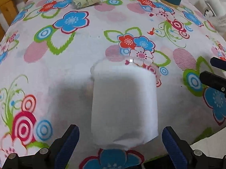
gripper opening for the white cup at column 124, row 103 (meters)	0.087
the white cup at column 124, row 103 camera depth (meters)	0.158
